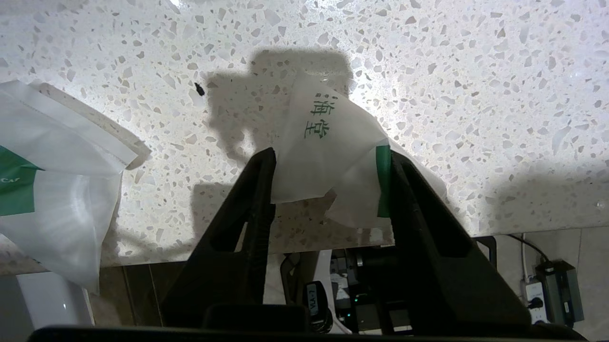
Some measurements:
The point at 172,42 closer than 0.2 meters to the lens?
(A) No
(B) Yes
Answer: B
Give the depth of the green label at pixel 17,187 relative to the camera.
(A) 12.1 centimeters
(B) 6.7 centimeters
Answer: A
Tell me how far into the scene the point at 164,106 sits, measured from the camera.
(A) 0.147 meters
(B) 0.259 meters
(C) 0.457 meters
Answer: A
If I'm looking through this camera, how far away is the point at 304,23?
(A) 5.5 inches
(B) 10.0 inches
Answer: A
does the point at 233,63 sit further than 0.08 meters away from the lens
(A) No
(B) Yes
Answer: B
